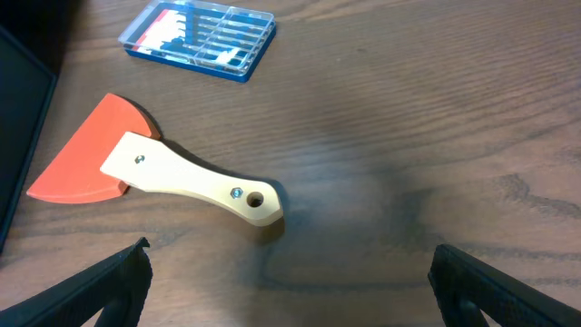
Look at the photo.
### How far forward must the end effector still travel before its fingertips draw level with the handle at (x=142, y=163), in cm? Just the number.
11.1

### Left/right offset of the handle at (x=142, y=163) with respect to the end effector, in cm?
10.1 to the left

